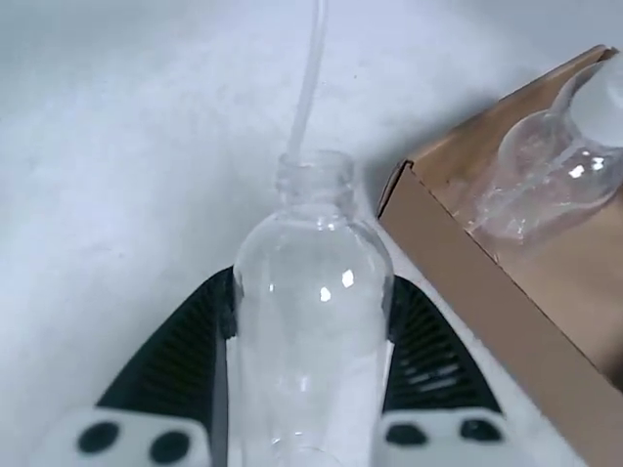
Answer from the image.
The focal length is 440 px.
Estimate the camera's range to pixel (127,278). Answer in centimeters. 21.9 centimeters
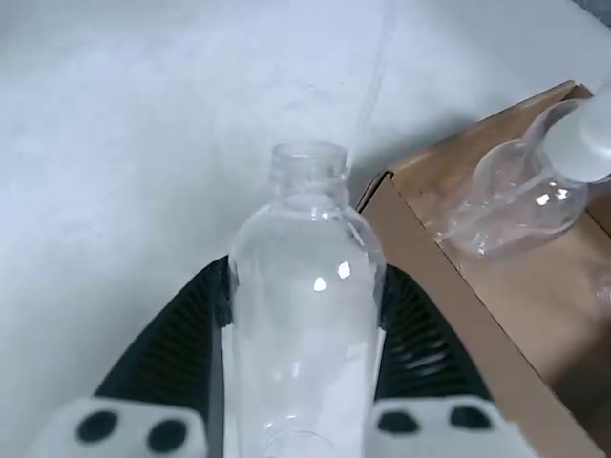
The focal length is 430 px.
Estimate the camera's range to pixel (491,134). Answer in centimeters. 24.2 centimeters
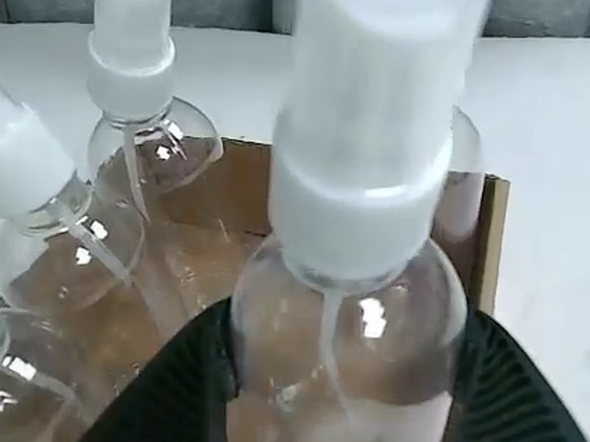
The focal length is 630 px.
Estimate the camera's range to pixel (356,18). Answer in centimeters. 6.9 centimeters
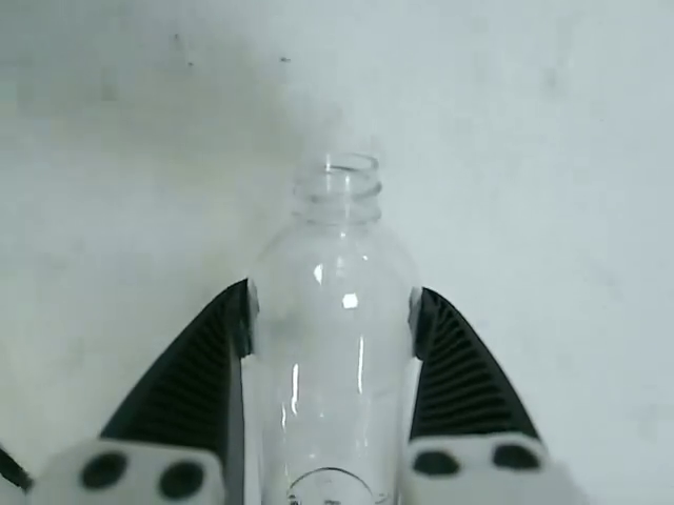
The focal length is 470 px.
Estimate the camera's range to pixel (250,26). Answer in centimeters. 15.3 centimeters
